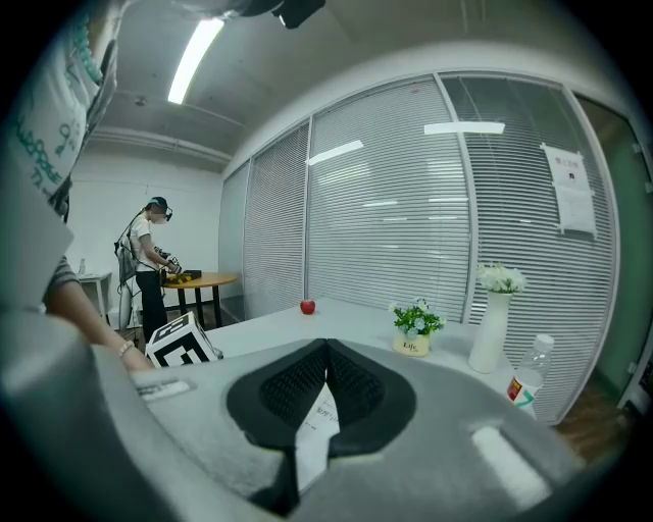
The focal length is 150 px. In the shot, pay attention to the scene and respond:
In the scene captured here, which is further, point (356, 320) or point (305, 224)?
point (305, 224)

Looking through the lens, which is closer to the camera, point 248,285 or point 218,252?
point 248,285

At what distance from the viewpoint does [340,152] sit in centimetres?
104.6

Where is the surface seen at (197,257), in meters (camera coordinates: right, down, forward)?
(-2.285, -0.080, 2.256)

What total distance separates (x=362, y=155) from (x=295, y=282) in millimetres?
1144

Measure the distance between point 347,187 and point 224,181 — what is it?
2.702m

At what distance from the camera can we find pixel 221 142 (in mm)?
2228

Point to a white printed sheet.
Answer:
[313,423]

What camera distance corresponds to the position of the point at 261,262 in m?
1.630

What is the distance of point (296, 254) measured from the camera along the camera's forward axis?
1311mm

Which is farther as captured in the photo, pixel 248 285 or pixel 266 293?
pixel 248 285

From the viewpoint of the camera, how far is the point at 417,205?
771 mm

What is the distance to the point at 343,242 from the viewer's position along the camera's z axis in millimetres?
1056

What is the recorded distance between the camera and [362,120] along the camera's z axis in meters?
0.922

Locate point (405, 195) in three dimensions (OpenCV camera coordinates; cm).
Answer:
(46.7, -39.5, 80.8)

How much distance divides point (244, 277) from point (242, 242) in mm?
475

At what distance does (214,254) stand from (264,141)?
2.097 metres

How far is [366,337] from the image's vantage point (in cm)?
55.6
